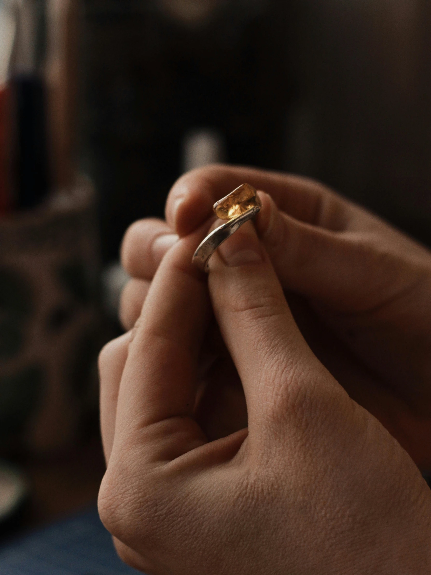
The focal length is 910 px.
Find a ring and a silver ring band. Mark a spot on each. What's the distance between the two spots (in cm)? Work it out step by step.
Ring: pixel (235, 218), depth ≈ 21.9 cm
Silver ring band: pixel (220, 238), depth ≈ 22.3 cm
Gap in the image plane ≈ 0.6 cm
Depth gap = 22.3 - 21.9 = 0.4 cm
Distance = sqrt(gap in the image plane^2 + depth gap^2) = sqrt(0.6^2 + 0.4^2) = 0.7 cm
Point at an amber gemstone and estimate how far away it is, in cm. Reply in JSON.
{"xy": [237, 202], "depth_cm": 22.4}
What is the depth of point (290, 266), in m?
0.260
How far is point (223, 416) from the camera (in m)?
0.256
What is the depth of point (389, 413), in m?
0.292
